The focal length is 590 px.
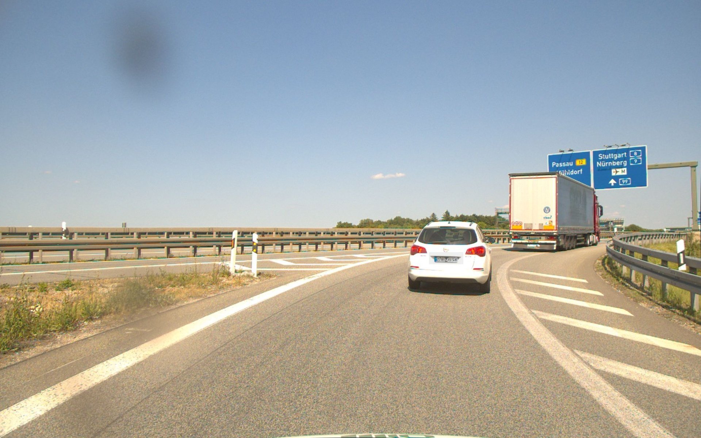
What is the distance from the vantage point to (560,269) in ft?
63.5

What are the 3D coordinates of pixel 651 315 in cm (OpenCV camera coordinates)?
(510, 165, 1020)

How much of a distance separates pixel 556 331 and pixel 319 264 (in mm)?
11509

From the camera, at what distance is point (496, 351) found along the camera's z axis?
704cm

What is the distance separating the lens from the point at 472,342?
24.5 feet

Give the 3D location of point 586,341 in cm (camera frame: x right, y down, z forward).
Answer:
(303, 158, 774)

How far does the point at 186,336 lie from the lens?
290 inches

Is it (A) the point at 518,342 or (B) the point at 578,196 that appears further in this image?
(B) the point at 578,196

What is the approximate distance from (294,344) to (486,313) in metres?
4.12

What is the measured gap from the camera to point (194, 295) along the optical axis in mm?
11103

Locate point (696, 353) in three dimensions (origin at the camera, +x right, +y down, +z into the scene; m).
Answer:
(4.16, 1.62, 7.23)

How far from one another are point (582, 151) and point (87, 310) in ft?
203

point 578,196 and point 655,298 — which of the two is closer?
point 655,298

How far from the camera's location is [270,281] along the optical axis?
46.0ft

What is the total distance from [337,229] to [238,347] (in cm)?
2565

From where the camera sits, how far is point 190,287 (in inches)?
486

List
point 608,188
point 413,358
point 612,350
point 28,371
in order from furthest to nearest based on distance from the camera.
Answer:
point 608,188 > point 612,350 > point 413,358 > point 28,371

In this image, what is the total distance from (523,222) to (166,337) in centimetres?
2659

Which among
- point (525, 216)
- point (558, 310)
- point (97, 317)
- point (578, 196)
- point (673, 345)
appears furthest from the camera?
point (578, 196)

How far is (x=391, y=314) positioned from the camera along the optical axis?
9512mm

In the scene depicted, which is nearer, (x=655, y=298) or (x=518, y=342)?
(x=518, y=342)

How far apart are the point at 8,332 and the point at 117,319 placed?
219cm

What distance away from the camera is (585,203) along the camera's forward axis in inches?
1545
